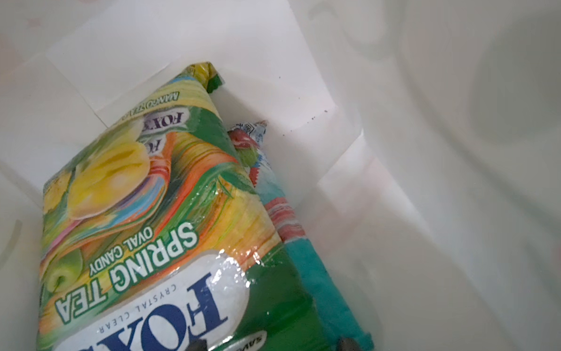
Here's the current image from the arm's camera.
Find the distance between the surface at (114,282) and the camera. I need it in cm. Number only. 13.7
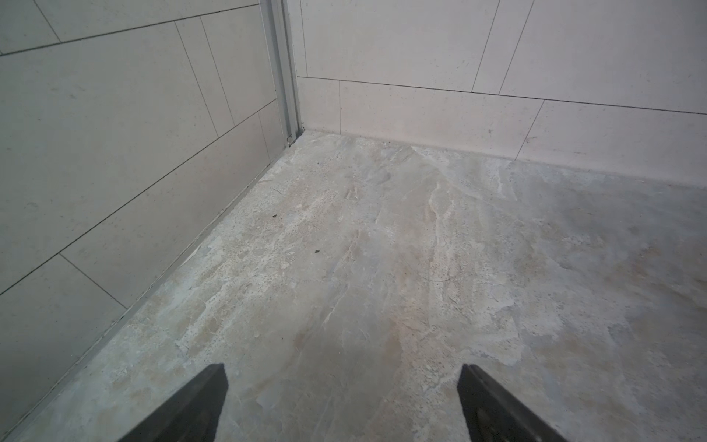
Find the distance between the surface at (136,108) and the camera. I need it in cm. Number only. 24.2
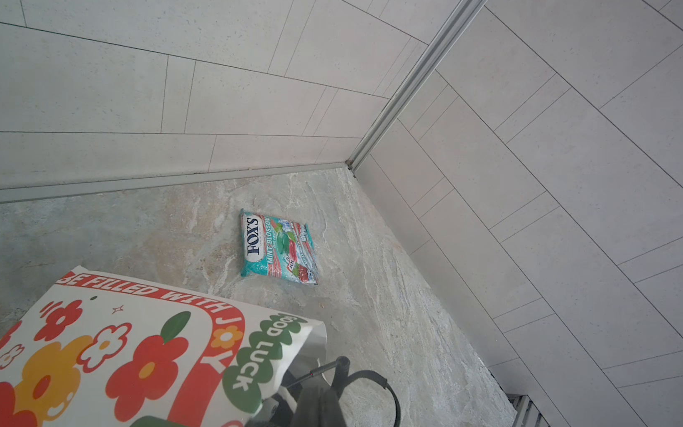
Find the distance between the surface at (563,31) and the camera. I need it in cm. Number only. 58.4
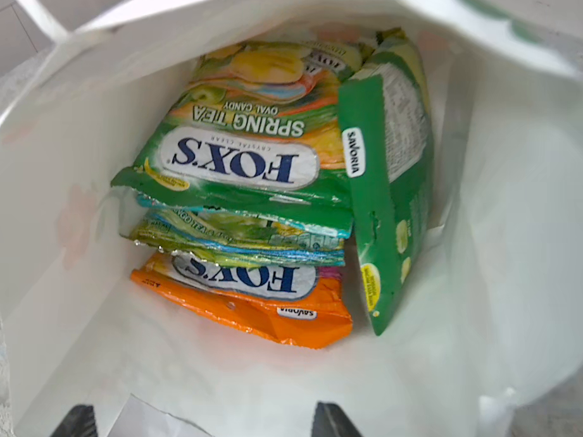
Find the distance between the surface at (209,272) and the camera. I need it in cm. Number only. 27.1
